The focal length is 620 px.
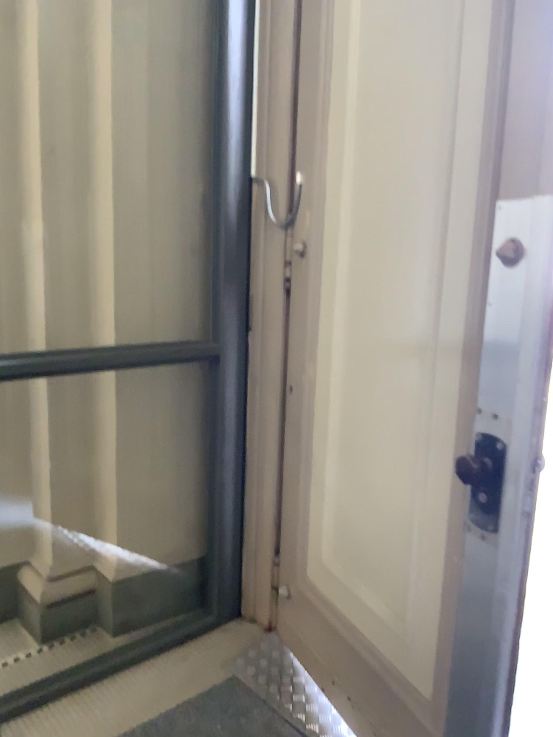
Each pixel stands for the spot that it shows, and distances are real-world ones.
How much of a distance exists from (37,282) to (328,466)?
4.07ft

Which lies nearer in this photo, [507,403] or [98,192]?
[507,403]

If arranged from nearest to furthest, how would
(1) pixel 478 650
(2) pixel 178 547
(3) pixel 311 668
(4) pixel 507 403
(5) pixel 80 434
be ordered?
(4) pixel 507 403 < (1) pixel 478 650 < (3) pixel 311 668 < (5) pixel 80 434 < (2) pixel 178 547

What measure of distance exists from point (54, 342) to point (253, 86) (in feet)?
3.87

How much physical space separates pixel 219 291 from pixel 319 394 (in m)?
0.59

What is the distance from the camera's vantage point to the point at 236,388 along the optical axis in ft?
7.77

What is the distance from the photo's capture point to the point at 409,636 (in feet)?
5.52

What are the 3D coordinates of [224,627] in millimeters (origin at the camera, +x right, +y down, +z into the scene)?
(-214, 1053, 2514)

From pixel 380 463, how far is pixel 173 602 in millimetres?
1291

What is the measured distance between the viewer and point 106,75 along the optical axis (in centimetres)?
216

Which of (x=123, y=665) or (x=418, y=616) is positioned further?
(x=123, y=665)

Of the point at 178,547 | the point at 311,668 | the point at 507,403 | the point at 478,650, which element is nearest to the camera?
the point at 507,403

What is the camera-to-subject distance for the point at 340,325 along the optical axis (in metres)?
1.97

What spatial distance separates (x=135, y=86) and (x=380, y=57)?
931 mm

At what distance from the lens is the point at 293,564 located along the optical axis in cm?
231

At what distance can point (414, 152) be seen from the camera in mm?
1581

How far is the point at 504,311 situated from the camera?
4.29 feet

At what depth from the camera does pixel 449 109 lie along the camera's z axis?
1.45 metres

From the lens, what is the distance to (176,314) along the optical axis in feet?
7.99

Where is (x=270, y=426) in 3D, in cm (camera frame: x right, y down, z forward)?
(-3, 23, 239)

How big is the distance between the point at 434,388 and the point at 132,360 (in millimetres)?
1029

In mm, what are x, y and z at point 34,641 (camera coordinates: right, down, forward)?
(-932, 1057, 2393)
